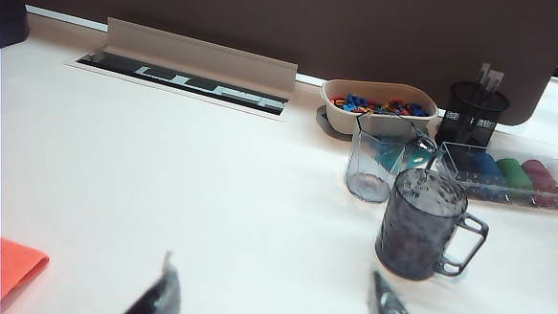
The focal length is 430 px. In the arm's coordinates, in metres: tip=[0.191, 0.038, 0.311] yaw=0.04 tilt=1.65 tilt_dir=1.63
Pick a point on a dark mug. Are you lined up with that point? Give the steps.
Dark mug: at (421, 226)
Where the gripper would land if lowered straight down: below the image
Error right in the image ≈ 0.149 m
Error up in the image ≈ 0.271 m
Image right, in the arm's axes = (cos(yaw), sin(yaw)) = (cos(0.04), sin(0.04)) = (0.999, 0.040)
Image up, in the arm's axes = (-sin(yaw), cos(yaw)) = (-0.040, 0.999)
Move = error right · image right + error up · image up = 0.149 · (0.999, 0.040) + 0.271 · (-0.040, 0.999) = (0.138, 0.277) m
Target = tip + move = (0.191, 0.038) + (0.138, 0.277) = (0.329, 0.315) m
Length of the move = √(0.138² + 0.277²) = 0.309 m
Lined up (within 0.02 m)? 0.309 ≥ 0.02, so no
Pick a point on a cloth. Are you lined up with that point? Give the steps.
Cloth: at (19, 266)
Where the gripper would land if lowered straight down: below the image
Error right in the image ≈ -0.218 m
Error up in the image ≈ 0.208 m
Image right, in the arm's axes = (cos(yaw), sin(yaw)) = (cos(0.04), sin(0.04)) = (0.999, 0.040)
Image up, in the arm's axes = (-sin(yaw), cos(yaw)) = (-0.040, 0.999)
Move = error right · image right + error up · image up = -0.218 · (0.999, 0.040) + 0.208 · (-0.040, 0.999) = (-0.226, 0.199) m
Target = tip + move = (0.191, 0.038) + (-0.226, 0.199) = (-0.035, 0.237) m
Length of the move = √((-0.226)² + 0.199²) = 0.301 m
Lined up (within 0.02 m)? 0.301 ≥ 0.02, so no
